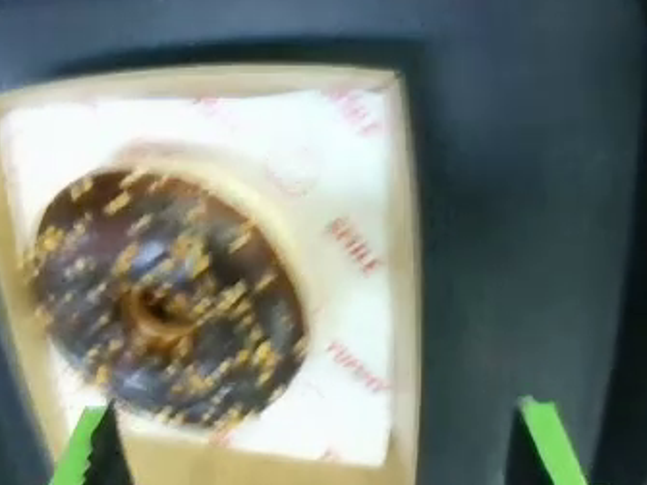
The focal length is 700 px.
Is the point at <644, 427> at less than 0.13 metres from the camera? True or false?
false
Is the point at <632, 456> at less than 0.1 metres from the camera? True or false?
false
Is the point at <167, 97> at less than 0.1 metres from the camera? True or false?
false
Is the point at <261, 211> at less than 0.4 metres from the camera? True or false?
true
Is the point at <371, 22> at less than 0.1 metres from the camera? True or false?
false
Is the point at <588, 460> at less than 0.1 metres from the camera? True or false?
false
